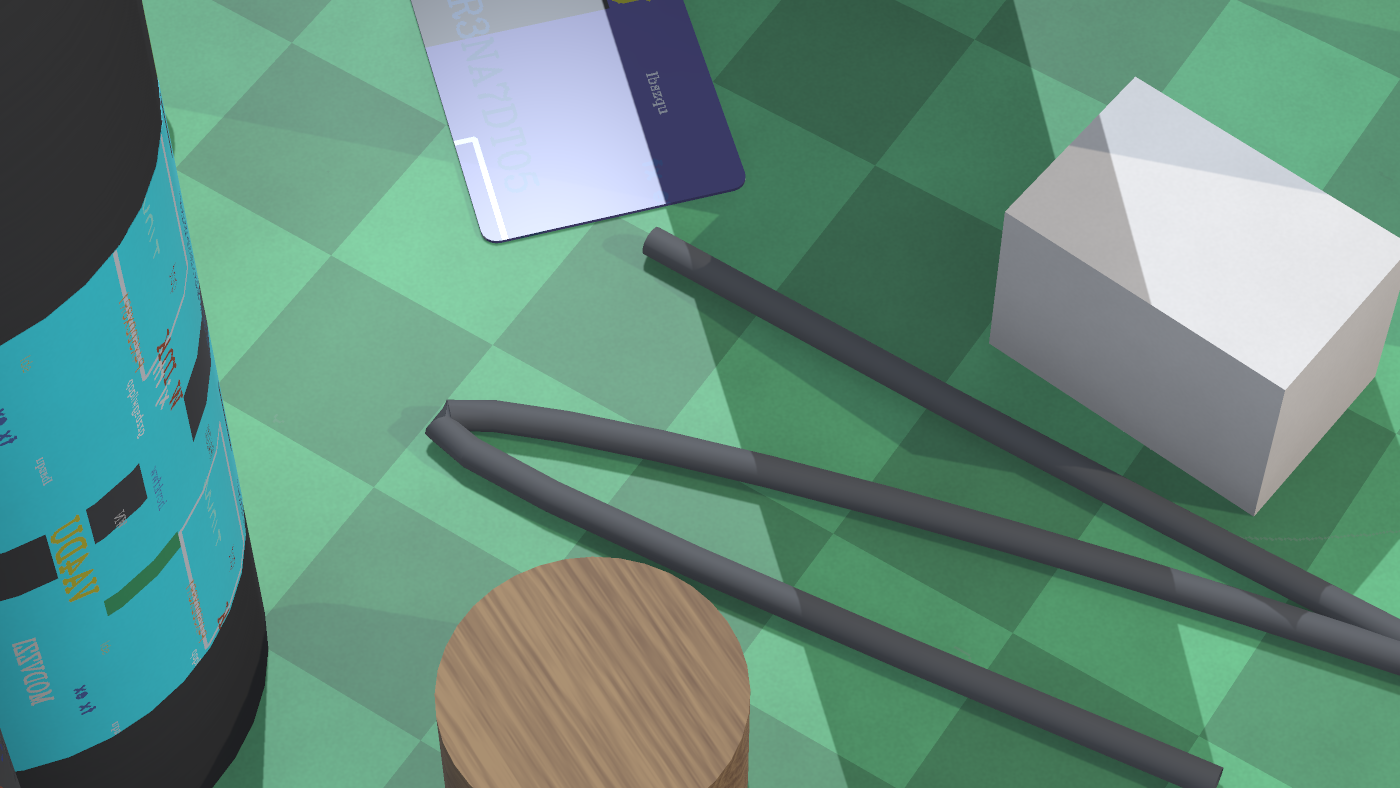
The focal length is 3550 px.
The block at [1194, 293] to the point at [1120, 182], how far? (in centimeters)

2.8 cm

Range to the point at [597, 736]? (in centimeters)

60.0 cm

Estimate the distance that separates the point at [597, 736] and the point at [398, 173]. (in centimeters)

15.4 cm

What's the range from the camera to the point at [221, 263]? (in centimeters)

69.5 cm

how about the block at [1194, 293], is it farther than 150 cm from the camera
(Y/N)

N

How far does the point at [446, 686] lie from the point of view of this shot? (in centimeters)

60.5 cm

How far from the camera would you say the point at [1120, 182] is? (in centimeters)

65.3 cm

